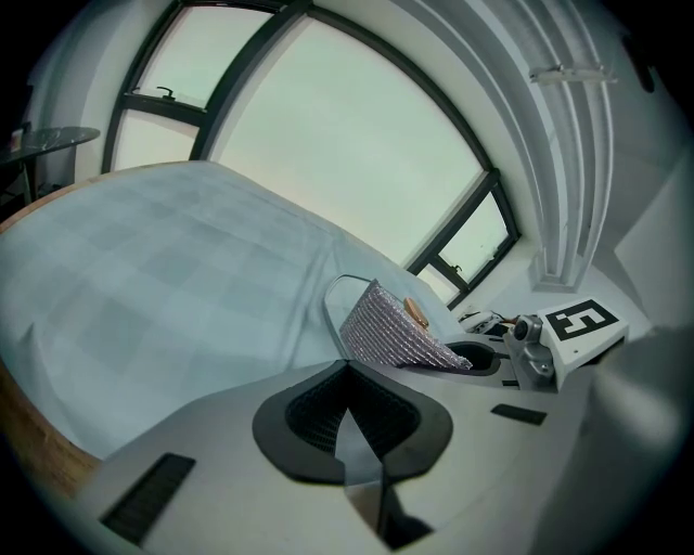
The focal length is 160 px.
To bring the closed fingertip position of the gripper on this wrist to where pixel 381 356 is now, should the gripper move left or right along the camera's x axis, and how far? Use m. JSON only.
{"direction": "right", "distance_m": 0.026}

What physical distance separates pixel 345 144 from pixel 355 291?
35.70 inches

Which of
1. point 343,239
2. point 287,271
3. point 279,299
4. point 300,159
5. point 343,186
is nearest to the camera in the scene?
point 279,299

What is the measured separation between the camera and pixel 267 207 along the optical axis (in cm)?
43.0

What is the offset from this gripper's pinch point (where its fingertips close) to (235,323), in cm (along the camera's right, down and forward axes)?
(-12.4, -0.7, 3.8)

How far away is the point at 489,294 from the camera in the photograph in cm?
141.6

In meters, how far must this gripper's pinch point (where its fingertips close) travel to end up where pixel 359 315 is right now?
0.061

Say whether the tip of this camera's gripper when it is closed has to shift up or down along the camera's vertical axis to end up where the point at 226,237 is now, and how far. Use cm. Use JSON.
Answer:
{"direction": "up", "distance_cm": 12.2}

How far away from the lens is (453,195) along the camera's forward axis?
1044 millimetres

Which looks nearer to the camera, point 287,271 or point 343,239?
point 287,271

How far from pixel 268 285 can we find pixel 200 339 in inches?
4.58

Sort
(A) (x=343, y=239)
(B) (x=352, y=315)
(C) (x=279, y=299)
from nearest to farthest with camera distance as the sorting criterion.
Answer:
(B) (x=352, y=315) → (C) (x=279, y=299) → (A) (x=343, y=239)

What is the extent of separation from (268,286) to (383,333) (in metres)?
0.164

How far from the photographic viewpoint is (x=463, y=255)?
1338 millimetres

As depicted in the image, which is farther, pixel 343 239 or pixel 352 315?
pixel 343 239

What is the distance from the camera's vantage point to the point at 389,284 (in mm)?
541

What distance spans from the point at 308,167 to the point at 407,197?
671mm

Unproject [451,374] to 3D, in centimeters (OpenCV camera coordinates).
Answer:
(8.6, 7.9, 11.0)

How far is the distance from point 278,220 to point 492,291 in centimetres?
201.7

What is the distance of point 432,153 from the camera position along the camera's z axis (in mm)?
852

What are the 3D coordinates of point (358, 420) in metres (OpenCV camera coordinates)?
(0.007, 0.091, 0.086)

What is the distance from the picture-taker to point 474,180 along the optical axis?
3.211 ft

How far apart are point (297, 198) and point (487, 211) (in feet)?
5.038

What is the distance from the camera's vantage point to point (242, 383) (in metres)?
0.110

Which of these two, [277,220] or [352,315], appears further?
[277,220]

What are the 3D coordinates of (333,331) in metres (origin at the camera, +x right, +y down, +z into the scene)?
(-0.020, 0.074, 0.225)

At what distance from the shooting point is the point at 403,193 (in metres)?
0.999
